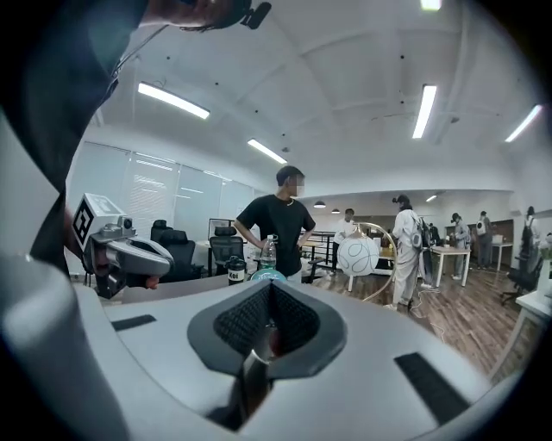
- Given the surface at (190, 218) and the surface at (396, 212), return the one closer to the camera. Answer in a sentence.
- In this photo, of the surface at (190, 218) and the surface at (396, 212), the one closer to the camera is the surface at (190, 218).
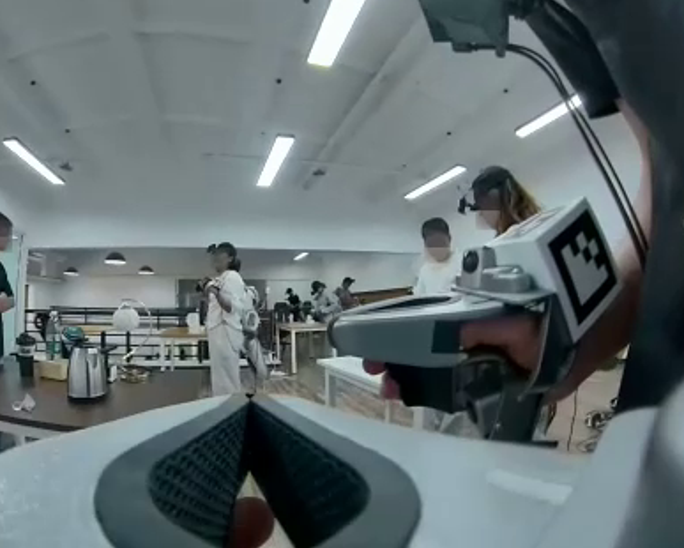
- Given the surface at (237, 214) and the surface at (243, 23), return the one closer to the camera. Answer in a sentence.
- In this photo, of the surface at (237, 214) and the surface at (243, 23), the one closer to the camera is the surface at (243, 23).
